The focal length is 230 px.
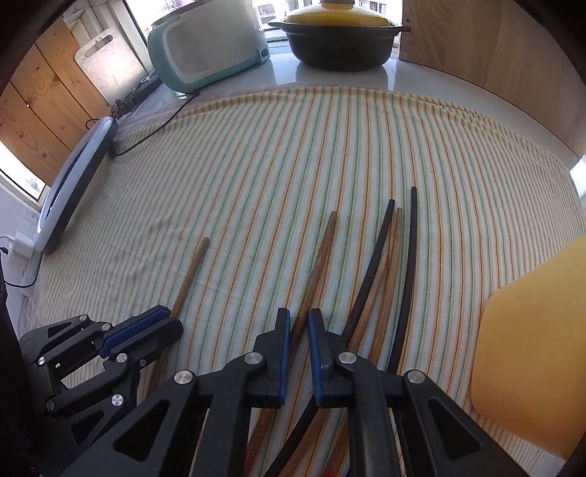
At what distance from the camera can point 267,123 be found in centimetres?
18.8

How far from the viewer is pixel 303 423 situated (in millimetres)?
104

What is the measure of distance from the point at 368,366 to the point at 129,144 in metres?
0.36

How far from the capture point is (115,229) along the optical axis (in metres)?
0.18

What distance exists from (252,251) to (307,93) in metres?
0.19

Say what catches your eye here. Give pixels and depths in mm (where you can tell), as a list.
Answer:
- black chopsticks (411, 258): 127 mm
- yellow board (538, 352)
- brown wooden chopstick (322, 250): 138 mm
- ring lamp (73, 187)

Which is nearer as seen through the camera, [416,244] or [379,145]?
[416,244]

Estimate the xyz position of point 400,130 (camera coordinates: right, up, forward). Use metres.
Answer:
(0.096, 0.114, 0.166)

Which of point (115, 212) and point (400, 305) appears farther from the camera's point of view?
point (115, 212)

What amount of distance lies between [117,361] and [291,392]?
0.10 m

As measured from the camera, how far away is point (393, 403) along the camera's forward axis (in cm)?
6.3

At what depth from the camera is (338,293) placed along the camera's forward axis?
12.9 centimetres

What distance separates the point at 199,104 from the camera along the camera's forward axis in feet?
0.74

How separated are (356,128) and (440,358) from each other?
0.624 ft

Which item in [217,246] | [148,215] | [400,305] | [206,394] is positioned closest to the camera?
[206,394]

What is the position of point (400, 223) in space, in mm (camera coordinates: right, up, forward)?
(70, 21, 137)

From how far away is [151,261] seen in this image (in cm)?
15.5

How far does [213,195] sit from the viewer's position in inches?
6.56
